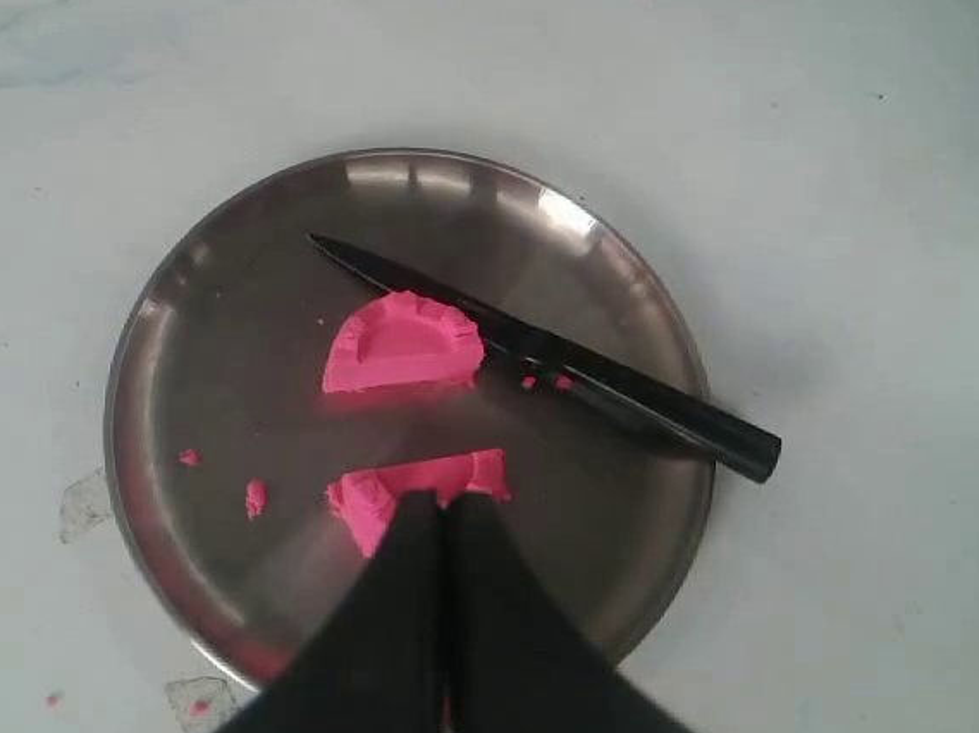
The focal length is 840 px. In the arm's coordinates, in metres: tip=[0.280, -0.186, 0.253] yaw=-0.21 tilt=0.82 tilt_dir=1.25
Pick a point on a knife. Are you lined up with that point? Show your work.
Knife: pixel (615, 388)
Where the gripper would land if lowered vertically: (370, 674)
Offset right in the image ≈ 0.105 m
Offset up in the image ≈ 0.116 m
Image right, in the arm's axes = (cos(yaw), sin(yaw)) = (cos(-0.21), sin(-0.21)) = (0.978, -0.208)
Image up, in the arm's axes = (-sin(yaw), cos(yaw)) = (0.208, 0.978)
Move = offset right * image right + offset up * image up = 0.105 * (0.978, -0.208) + 0.116 * (0.208, 0.978) = (0.127, 0.092) m
Target = tip + move = (0.280, -0.186) + (0.127, 0.092) = (0.407, -0.094) m
Distance to move = sqrt(0.127^2 + 0.092^2) = 0.157 m
Lined up (within 0.02 m)? 0.157 >= 0.02, so no
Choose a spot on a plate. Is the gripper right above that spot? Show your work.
Plate: pixel (236, 319)
Where the gripper would land if lowered vertically: (370, 674)
Offset right in the image ≈ -0.065 m
Offset up in the image ≈ 0.148 m
Image right, in the arm's axes = (cos(yaw), sin(yaw)) = (cos(-0.21), sin(-0.21)) = (0.978, -0.208)
Image up, in the arm's axes = (-sin(yaw), cos(yaw)) = (0.208, 0.978)
Move = offset right * image right + offset up * image up = -0.065 * (0.978, -0.208) + 0.148 * (0.208, 0.978) = (-0.033, 0.158) m
Target = tip + move = (0.280, -0.186) + (-0.033, 0.158) = (0.247, -0.028) m
Distance to move = sqrt((-0.033)^2 + 0.158^2) = 0.161 m
Lined up (within 0.02 m)? 0.161 >= 0.02, so no
